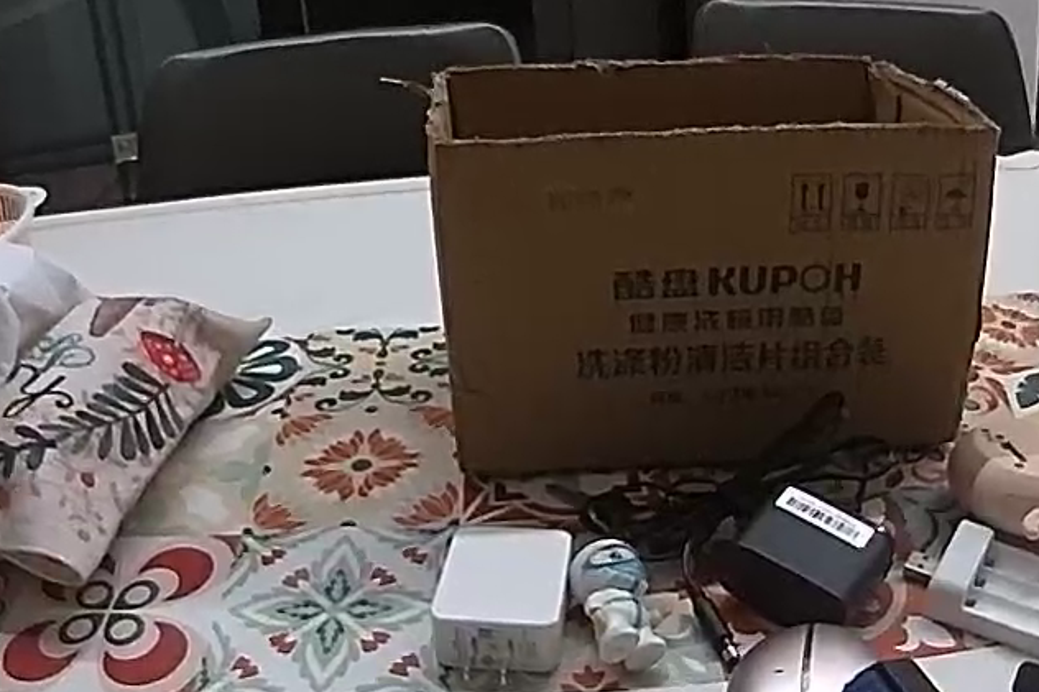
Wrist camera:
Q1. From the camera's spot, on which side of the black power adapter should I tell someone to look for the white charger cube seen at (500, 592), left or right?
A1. Left.

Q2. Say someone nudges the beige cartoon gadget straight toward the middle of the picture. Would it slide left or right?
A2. Left.

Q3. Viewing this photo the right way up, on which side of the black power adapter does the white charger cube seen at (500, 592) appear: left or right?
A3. Left.

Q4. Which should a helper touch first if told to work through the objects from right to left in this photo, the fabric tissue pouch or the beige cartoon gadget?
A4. The beige cartoon gadget.

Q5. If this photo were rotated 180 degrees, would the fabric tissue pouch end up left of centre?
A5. No.

